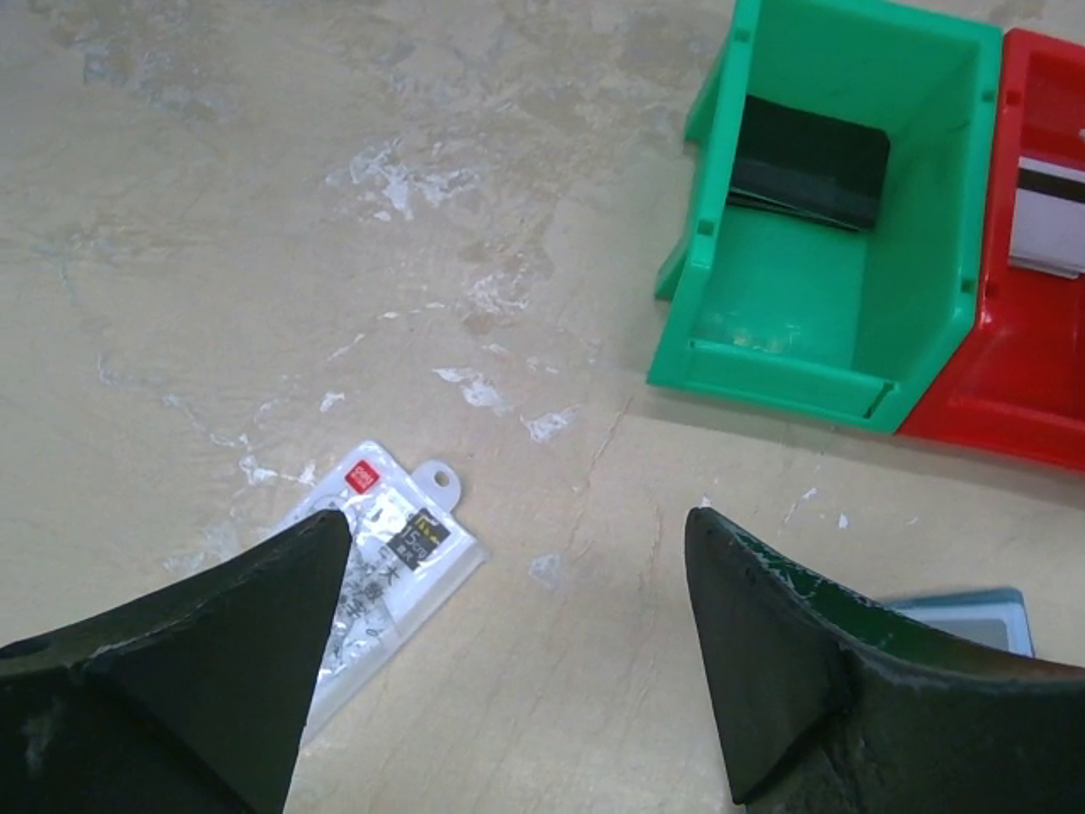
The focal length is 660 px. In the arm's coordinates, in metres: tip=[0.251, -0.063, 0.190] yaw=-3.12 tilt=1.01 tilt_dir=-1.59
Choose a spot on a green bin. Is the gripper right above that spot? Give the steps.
Green bin: at (807, 317)
Spot straight below the gripper: (510, 529)
Gap right in the image: about 0.154 m
Gap up in the image: about 0.108 m
Image right, in the arm's axes = (cos(yaw), sin(yaw)) = (cos(-3.12), sin(-3.12)) = (-1.000, -0.022)
Image up, in the arm's axes = (-sin(yaw), cos(yaw)) = (0.022, -1.000)
Move = gap right * image right + gap up * image up = 0.154 * (-1.000, -0.022) + 0.108 * (0.022, -1.000) = (-0.152, -0.111) m
New position = tip + move = (0.251, -0.063) + (-0.152, -0.111) = (0.099, -0.174) m
Distance to move = sqrt((-0.152)^2 + (-0.111)^2) = 0.188 m
Lined up (within 0.02 m)? 0.188 >= 0.02, so no
